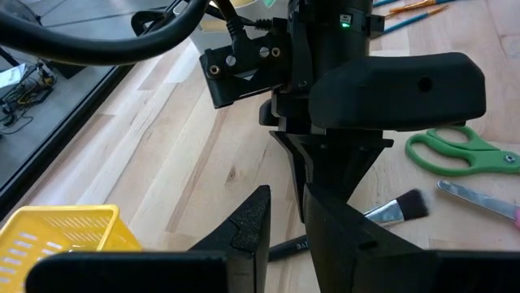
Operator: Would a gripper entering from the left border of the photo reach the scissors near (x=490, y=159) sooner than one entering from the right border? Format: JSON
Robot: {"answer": "no"}
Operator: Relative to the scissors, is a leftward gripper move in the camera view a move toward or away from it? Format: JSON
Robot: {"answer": "away from"}
